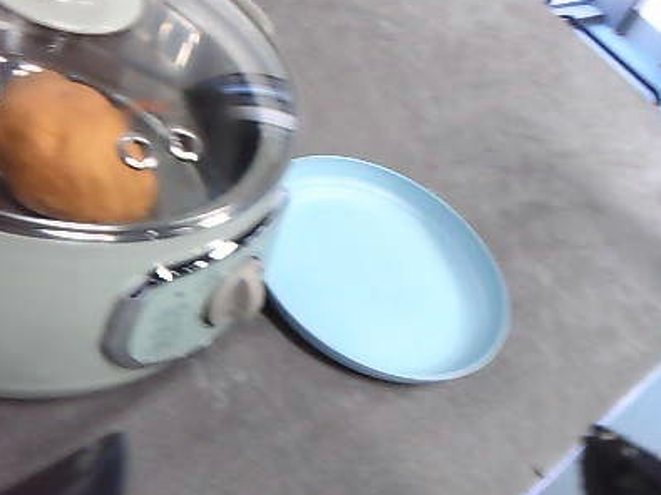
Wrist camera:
- the potato @ (52, 131) relative offset (hand frame) (centimetres; positive means right and down and forward): -14.3, -2.1, 24.9
- the plate @ (384, 278) horizontal offset from tool tip (centimetres; count right as positive): 1.9
- the knob @ (238, 298) approach depth from the jaw tips (centimetres): 23.1
- the knob @ (238, 298) left/right of gripper: left
- TCP approach offset of the plate @ (384, 278) (centimetres): 39.8
